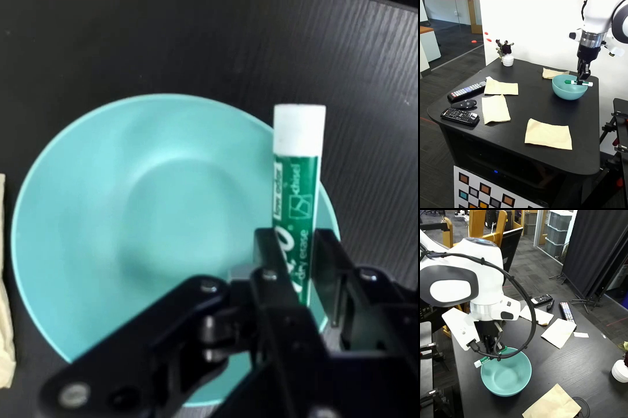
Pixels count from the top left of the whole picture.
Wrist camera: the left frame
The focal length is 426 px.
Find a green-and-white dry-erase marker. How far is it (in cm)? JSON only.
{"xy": [298, 180], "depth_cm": 15.9}
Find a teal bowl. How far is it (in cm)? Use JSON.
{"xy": [172, 214], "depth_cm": 29.4}
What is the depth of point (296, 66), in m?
0.261
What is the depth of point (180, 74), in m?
0.271
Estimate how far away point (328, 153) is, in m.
0.271
